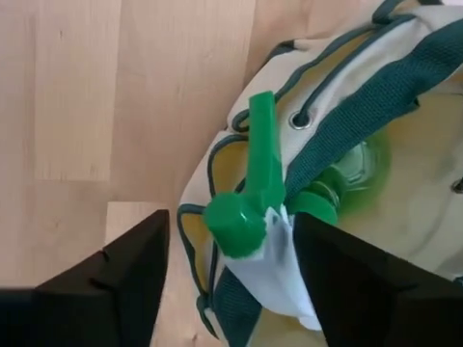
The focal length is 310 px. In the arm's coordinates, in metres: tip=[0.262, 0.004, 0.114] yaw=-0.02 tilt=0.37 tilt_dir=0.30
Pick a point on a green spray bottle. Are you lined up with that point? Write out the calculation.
Green spray bottle: pixel (257, 182)
Spot straight below the gripper: (235, 225)
Gap right in the image ≈ 0.005 m
Gap up in the image ≈ 0.017 m
Image right, in the arm's axes = (cos(yaw), sin(yaw)) = (cos(-0.02), sin(-0.02)) = (1.000, -0.020)
Image up, in the arm's axes = (-sin(yaw), cos(yaw)) = (0.020, 1.000)
Move = gap right * image right + gap up * image up = 0.005 * (1.000, -0.020) + 0.017 * (0.020, 1.000) = (0.005, 0.017) m
Goal = tip + move = (0.262, 0.004) + (0.005, 0.017) = (0.267, 0.021) m
Distance to move = sqrt(0.005^2 + 0.017^2) = 0.018 m
Lined up (within 0.02 m)? 0.018 < 0.02, so yes
